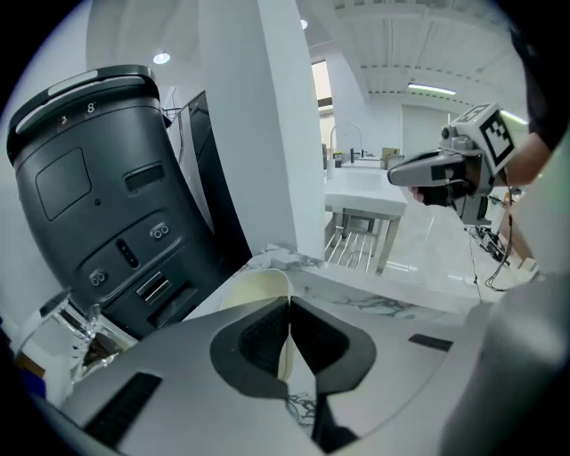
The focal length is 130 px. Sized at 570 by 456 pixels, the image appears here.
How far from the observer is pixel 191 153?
0.55 m

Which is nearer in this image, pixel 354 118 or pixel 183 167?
pixel 183 167

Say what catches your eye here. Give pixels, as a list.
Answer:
- cream cup (256,286)
- black bin (98,195)

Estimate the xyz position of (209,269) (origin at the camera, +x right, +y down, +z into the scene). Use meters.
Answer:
(-0.300, 0.160, 0.476)

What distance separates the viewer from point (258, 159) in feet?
0.90

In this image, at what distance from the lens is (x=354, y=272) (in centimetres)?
16.8

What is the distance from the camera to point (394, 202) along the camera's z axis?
0.36 m

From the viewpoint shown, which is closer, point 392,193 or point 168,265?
point 168,265

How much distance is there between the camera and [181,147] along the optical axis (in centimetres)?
56.1

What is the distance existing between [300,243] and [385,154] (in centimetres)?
481.2

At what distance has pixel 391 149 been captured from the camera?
3.12 meters

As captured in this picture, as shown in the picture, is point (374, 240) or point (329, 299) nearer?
point (329, 299)

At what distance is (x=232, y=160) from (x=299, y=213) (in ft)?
0.75

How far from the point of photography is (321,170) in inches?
15.44

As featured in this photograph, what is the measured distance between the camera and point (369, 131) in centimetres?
341.0

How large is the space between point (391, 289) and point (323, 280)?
0.293 feet

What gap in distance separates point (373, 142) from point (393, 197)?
16.011 ft

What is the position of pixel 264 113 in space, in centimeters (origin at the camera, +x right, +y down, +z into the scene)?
(-4.2, -22.0, 20.7)
